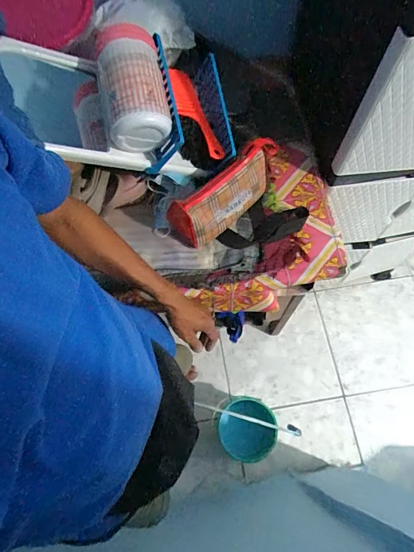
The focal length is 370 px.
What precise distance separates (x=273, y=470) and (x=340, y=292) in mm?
706

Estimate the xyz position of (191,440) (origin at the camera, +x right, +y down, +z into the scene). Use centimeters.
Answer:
(-2.2, 24.4, 54.4)

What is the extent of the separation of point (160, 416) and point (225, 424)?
26.13 inches

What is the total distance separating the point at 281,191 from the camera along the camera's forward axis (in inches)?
31.70

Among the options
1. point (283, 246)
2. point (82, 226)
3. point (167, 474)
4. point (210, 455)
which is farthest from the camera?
point (210, 455)

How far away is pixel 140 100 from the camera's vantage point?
0.56m

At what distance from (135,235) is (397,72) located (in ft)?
1.66

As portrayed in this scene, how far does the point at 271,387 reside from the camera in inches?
53.62

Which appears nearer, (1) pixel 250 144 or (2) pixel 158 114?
(2) pixel 158 114

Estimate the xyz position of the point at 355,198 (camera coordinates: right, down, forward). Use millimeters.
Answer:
(355, -185, 875)

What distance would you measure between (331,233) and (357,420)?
2.842 ft

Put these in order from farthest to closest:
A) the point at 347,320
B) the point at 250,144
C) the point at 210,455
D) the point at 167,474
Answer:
the point at 347,320 > the point at 210,455 > the point at 250,144 > the point at 167,474

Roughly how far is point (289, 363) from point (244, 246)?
2.675 feet

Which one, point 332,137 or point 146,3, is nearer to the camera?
point 146,3

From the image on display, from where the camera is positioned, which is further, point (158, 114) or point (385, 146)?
point (385, 146)

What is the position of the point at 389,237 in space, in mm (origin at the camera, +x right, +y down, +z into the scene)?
(550, -117, 1110)

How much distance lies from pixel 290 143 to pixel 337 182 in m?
0.15

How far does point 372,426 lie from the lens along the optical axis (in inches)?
51.44

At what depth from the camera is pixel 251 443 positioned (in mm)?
1111

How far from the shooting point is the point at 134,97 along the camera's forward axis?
557 millimetres

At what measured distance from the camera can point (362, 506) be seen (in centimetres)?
74.1

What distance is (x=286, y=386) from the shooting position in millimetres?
1366

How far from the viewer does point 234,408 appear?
116.5cm
